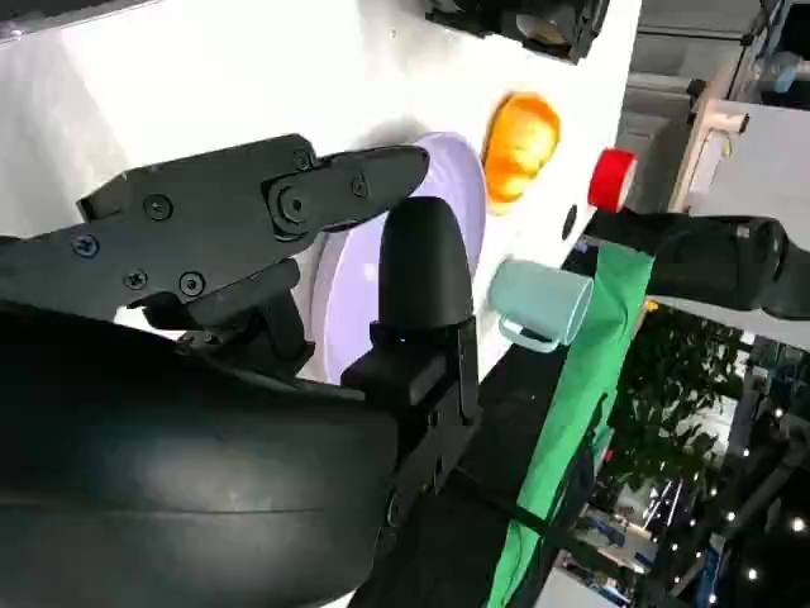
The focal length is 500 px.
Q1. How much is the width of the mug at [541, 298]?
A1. 4.2 inches

